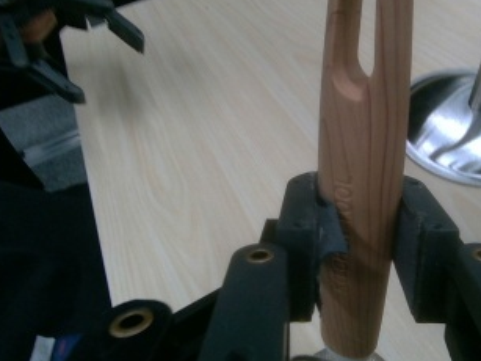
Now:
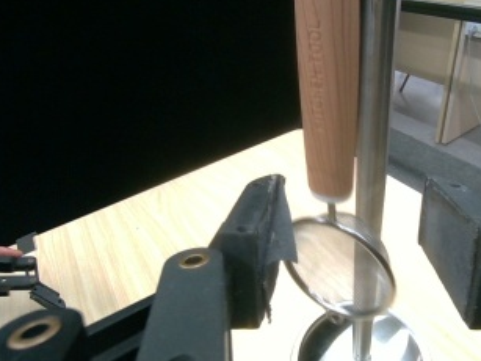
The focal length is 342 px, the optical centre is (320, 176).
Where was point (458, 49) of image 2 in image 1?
out of view
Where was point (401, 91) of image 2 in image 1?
out of view
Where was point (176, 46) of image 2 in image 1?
out of view
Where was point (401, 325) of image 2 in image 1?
out of view
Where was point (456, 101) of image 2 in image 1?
out of view
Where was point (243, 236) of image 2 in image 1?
on the gripper
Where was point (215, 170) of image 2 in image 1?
out of view
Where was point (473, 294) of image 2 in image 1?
on the gripper
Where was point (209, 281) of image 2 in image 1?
on the gripper
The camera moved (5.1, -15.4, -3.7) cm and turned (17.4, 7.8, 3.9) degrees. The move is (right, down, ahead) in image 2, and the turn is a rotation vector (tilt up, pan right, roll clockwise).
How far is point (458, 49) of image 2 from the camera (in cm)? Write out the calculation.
Same point in image 1: out of view, so can't triangulate
Depth by eye ~ 157.2 cm
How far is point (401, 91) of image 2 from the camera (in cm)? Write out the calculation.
Same point in image 1: out of view, so can't triangulate
Depth by eye ~ 248.1 cm
